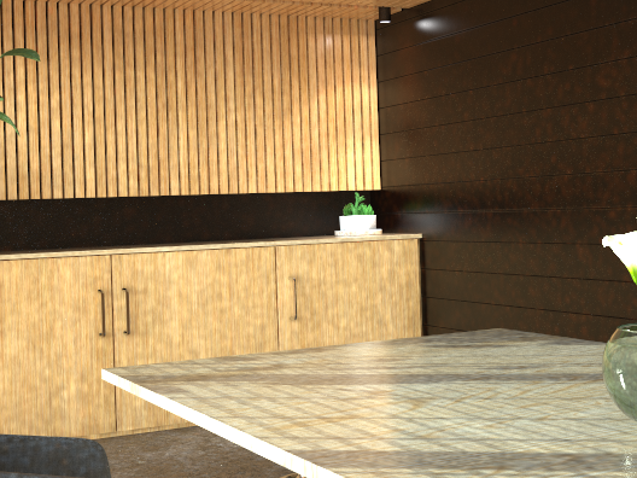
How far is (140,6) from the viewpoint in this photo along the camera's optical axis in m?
7.98

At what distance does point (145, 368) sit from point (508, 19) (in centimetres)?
427

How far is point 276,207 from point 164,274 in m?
1.53

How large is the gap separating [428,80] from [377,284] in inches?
63.8

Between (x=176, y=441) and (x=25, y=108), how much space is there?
106 inches

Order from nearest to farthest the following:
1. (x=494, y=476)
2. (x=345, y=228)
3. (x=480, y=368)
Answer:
(x=494, y=476) → (x=480, y=368) → (x=345, y=228)

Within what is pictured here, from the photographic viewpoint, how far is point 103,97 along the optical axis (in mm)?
7899

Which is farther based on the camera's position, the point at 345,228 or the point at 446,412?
the point at 345,228

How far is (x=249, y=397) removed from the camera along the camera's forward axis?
328 cm

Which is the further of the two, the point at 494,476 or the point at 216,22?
the point at 216,22

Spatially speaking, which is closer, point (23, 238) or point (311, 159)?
point (23, 238)

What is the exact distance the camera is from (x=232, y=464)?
6.44 m

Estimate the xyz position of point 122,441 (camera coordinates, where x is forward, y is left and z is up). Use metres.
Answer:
(7.22, 1.30, -1.34)

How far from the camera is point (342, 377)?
11.8 ft

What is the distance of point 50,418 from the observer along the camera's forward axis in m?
7.16

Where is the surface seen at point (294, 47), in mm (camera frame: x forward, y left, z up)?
(8579, 190, 1544)

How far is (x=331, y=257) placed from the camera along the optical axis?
8060 millimetres

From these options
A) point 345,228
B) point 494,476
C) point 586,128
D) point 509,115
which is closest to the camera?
point 494,476

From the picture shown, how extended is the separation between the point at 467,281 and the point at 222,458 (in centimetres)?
232

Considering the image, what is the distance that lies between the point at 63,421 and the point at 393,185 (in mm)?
3232

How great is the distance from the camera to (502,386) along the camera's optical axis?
10.8 ft

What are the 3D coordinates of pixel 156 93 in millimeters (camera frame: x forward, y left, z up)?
(8122, 1234, 1107)

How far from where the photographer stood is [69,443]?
10.5 feet
